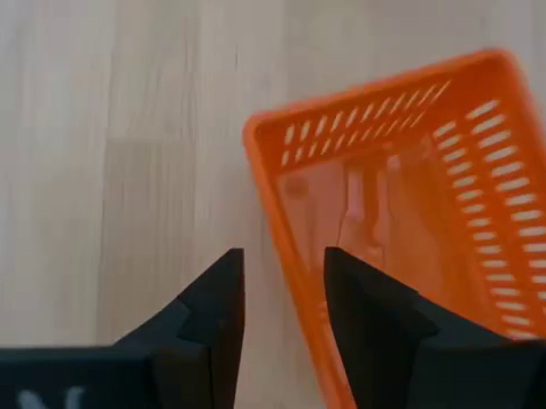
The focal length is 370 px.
Which is closer: the spot at pixel (360, 380), the spot at pixel (153, 210)? Tell me briefly. Answer: the spot at pixel (360, 380)
I need to know: is the spot at pixel (356, 68) nearer the camera than the spot at pixel (513, 182) is? (Y/N) Answer: N
How far away does the spot at pixel (294, 127) sit from the point where this was shot? Tell me briefly. Answer: 16.1cm from the camera.
Measure the straight-line distance from the spot at pixel (529, 140) to the spot at pixel (8, 221). Tell me briefly. Answer: Roughly 25.5cm in a straight line.
If you stretched a string from the spot at pixel (360, 380) straight to the spot at pixel (294, 127), how long would it be? Tell me briefly. Answer: ~10.7cm
what depth is the spot at pixel (529, 140) at
Tell me briefly. Answer: Looks like 16.5cm.
